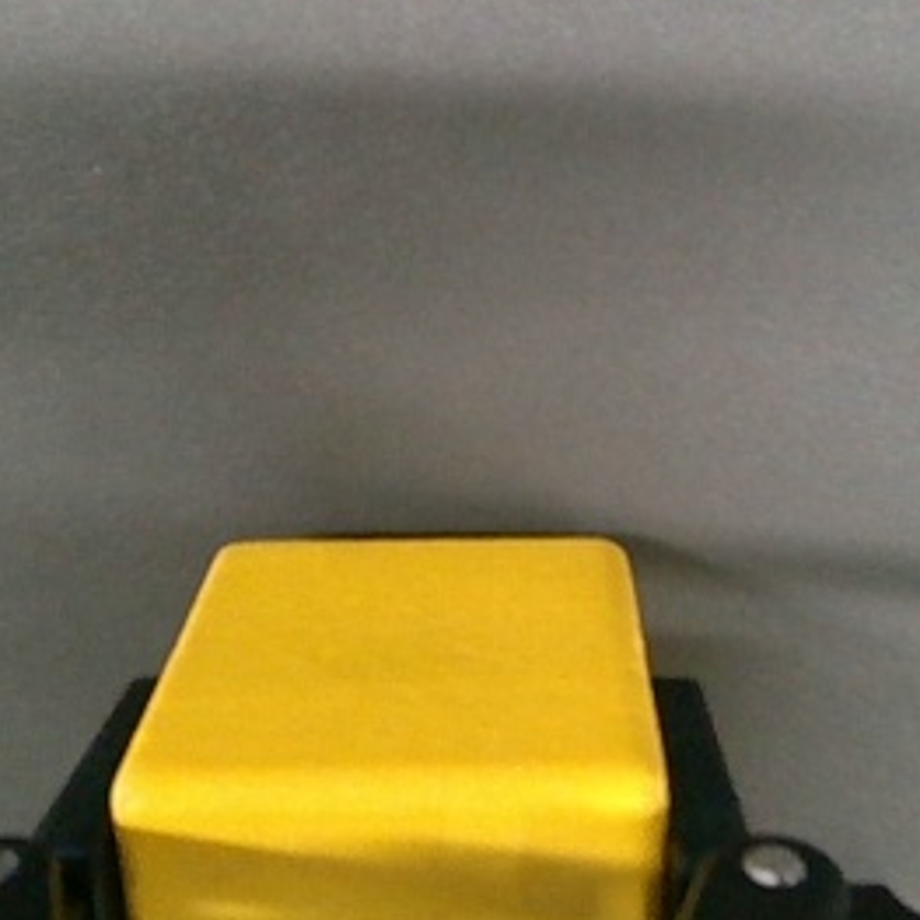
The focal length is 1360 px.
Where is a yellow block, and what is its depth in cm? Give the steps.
Location: (390, 788)
Endpoints: (120, 830), (662, 830)
Span in pixels = 662 - 120 = 542 px
Real span ≈ 4.7 cm
Distance = focal length × real span / span in pixels = 1360 × 4.7 / 542 = 11.8 cm
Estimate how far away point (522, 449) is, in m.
0.164
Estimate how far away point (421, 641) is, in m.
0.138
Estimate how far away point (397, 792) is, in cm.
11.7
